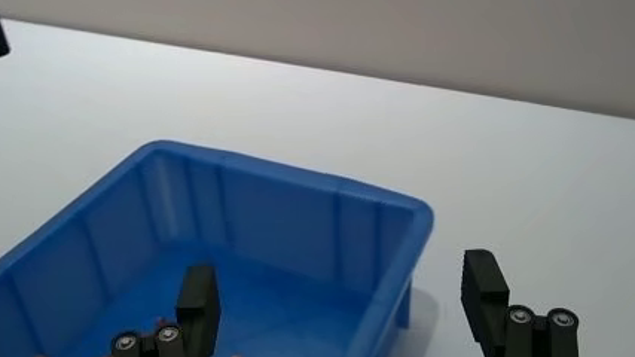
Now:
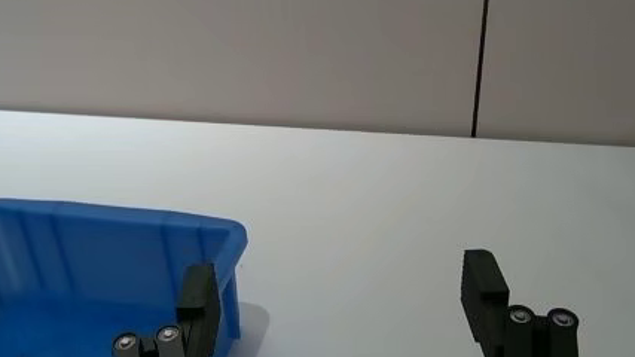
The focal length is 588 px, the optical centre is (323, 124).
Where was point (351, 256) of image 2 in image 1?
[533, 251]
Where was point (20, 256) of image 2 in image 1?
[180, 202]
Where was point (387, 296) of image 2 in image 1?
[579, 307]
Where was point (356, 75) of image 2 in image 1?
[542, 39]
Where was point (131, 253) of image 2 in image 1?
[298, 218]
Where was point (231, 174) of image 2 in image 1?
[392, 137]
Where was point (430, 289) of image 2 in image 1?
[633, 306]
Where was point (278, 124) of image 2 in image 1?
[443, 86]
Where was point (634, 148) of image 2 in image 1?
out of view
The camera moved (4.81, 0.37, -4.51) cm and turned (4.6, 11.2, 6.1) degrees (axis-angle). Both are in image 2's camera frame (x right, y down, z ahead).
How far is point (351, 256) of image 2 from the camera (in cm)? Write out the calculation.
Match in image 1: (533, 251)
Lens distortion: small
Corrected for the turn = (533, 251) rotated by (-4.6, -11.2, -6.1) degrees = (427, 277)
Shift in x = 427 - 351 = 76 px
Pixels from centre = 427 - 323 = 104 px
Depth = (focal length · move right - pixels from centre · move ahead) / shift = (588 · 4.81 - 104 · (-4.51)) / 76 = (2828.28 - (-469.04)) / 76 = 3297.32 / 76 = 43.4 cm
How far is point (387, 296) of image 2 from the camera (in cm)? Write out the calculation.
Match in image 1: (579, 307)
Lens distortion: small
Corrected for the turn = (579, 307) rotated by (-4.6, -11.2, -6.1) degrees = (476, 325)
Shift in x = 476 - 387 = 89 px
Pixels from centre = 476 - 323 = 153 px
Depth = (focal length · move right - pixels from centre · move ahead) / shift = (588 · 4.81 - 153 · (-4.51)) / 89 = (2828.28 - (-690.03)) / 89 = 3518.31 / 89 = 39.5 cm
